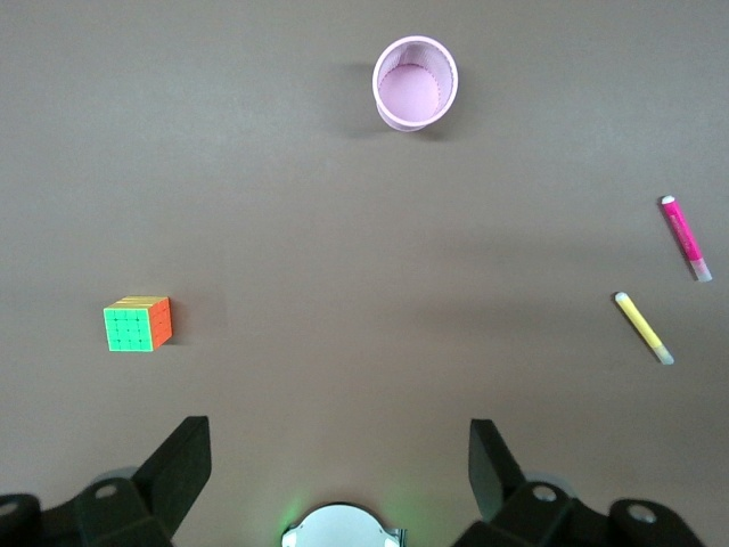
From where this photo was taken, how far away is the surface at (x=319, y=87) in inches?
Answer:
It's roughly 21.9 inches from the lens.
Would you say the surface at (x=658, y=27) lies more than 10 inches from where the camera is? Reply YES or NO.
Answer:
YES
I need to know which of the surface at (x=106, y=514) and the surface at (x=283, y=103) is farther from the camera.
Answer:
My answer is the surface at (x=283, y=103).
How far is the surface at (x=193, y=450) from me, looking through this camera in inches?
Answer:
Roughly 5.4 inches.
Please report the distance between the lens and the surface at (x=608, y=276). Report lengths in inches.
Answer:
Roughly 23.9 inches.
depth from camera for the surface at (x=541, y=356)
Report lengths in inches.
Answer:
It's about 25.0 inches away.
how far the surface at (x=283, y=103) from the surface at (x=608, y=276)
Report lengths in inches.
Answer:
Close to 19.5 inches.
Any idea how far the surface at (x=541, y=356) is from the surface at (x=319, y=87) in inches?
Answer:
Just about 18.8 inches.
